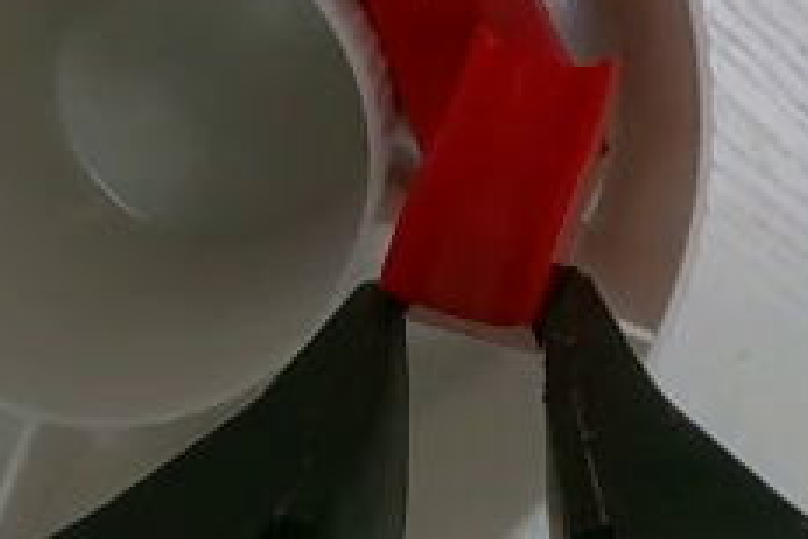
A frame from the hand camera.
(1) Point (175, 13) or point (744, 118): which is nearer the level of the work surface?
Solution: point (744, 118)
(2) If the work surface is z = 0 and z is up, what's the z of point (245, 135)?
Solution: 0.8 in
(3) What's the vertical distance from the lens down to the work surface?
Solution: 10.9 in
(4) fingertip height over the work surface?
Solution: 5.1 in
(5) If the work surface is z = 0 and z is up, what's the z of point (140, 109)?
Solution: 0.7 in
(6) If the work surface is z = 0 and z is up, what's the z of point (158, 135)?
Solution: 0.7 in
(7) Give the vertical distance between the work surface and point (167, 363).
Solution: 4.3 in
